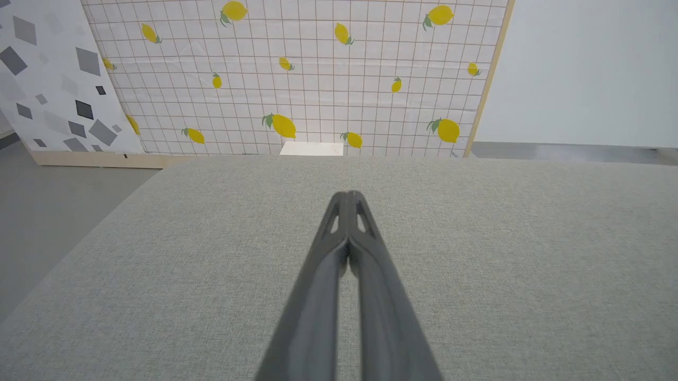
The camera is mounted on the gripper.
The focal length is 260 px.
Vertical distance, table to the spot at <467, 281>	0.0cm
